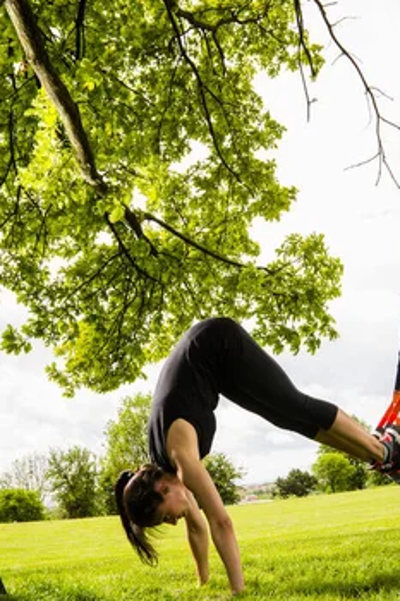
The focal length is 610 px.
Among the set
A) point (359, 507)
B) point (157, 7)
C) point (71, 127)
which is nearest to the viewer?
point (71, 127)

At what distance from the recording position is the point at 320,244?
420 inches

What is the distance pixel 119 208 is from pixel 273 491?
56839mm

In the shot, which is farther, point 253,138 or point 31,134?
point 253,138

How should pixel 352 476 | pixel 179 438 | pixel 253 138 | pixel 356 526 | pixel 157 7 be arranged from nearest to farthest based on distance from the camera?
1. pixel 179 438
2. pixel 157 7
3. pixel 253 138
4. pixel 356 526
5. pixel 352 476

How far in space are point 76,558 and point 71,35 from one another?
9915 mm

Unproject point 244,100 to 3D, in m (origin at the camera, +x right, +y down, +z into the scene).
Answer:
(0.81, -3.61, 11.21)

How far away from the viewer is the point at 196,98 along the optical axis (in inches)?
406

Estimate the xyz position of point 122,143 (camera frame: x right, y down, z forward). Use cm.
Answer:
(-124, -254, 1009)

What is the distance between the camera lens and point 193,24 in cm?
986

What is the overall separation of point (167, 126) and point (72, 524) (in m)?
22.9

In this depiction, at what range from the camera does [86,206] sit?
9617mm

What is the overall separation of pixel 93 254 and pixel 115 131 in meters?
2.03

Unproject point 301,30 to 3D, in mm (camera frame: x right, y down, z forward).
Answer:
(1456, -3864, 8883)

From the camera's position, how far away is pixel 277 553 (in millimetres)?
8178

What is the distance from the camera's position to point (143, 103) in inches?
392

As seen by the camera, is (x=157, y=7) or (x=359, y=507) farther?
(x=359, y=507)

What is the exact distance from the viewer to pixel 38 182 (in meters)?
7.42

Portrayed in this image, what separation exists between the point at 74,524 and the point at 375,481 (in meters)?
35.7

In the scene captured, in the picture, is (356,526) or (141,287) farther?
(356,526)

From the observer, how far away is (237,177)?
416 inches

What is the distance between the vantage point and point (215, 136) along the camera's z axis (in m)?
10.3

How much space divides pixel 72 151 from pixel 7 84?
6.21 ft
